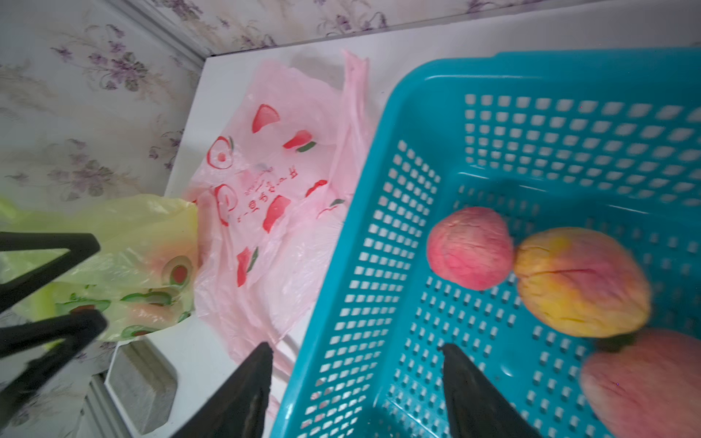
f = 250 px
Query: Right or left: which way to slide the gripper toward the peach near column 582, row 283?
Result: Pretty sure it's right.
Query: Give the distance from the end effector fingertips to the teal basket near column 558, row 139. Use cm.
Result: Estimated at 18.5 centimeters.
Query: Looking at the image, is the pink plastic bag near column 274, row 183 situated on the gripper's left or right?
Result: The pink plastic bag near column 274, row 183? left.
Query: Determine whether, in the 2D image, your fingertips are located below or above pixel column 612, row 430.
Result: The fingertips appear above pixel column 612, row 430 in the 2D image.
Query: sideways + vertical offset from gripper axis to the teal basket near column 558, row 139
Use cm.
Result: The in-plane displacement from the gripper axis to the teal basket near column 558, row 139 amounts to 13.7 centimeters to the right and 5.8 centimeters up.
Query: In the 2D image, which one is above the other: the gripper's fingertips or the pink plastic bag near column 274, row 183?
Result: The pink plastic bag near column 274, row 183 appears above the gripper's fingertips in the 2D image.
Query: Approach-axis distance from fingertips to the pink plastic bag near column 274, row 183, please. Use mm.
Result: About 291 millimeters along the axis.
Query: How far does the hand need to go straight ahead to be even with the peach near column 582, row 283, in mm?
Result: Close to 52 millimeters.
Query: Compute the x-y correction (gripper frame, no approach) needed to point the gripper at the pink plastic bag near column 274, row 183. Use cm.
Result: Go 12.3 centimeters to the left and 3.5 centimeters down.
